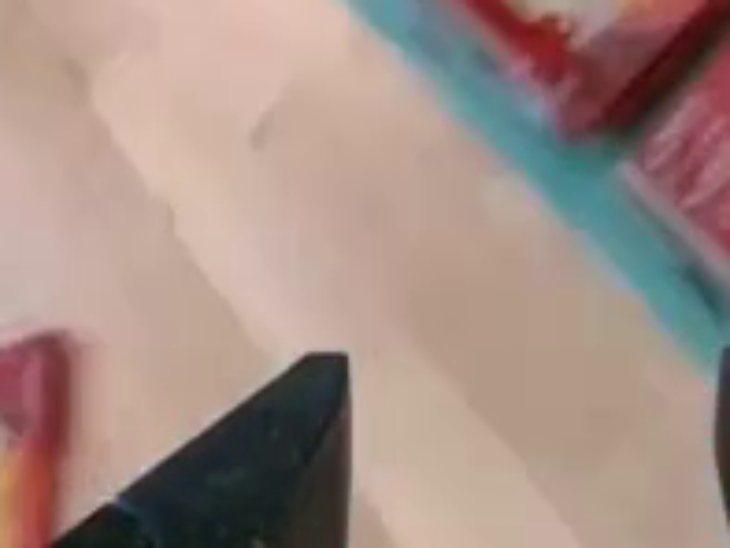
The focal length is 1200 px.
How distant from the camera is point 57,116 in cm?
53.7

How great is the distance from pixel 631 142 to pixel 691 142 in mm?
34

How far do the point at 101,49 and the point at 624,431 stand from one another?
1.005 feet

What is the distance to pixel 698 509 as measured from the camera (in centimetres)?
31.9

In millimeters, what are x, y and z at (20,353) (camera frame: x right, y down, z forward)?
(-138, 31, 489)

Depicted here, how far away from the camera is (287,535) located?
77 mm

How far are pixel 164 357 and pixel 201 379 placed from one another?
0.075ft

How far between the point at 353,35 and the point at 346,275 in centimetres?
9.2

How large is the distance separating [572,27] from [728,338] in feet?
0.347

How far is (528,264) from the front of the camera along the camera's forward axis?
37.0 centimetres

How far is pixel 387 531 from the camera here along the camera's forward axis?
37.8 cm

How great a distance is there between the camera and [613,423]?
0.340 metres

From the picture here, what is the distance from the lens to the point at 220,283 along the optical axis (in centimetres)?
45.0

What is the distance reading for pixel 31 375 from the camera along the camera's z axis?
0.481 m

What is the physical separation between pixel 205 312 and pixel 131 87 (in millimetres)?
119

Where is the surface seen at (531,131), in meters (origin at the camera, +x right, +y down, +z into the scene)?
(0.049, -0.042, 0.346)

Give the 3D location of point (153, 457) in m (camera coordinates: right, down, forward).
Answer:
(-0.077, 0.067, 0.448)

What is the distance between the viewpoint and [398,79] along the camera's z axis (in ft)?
1.379
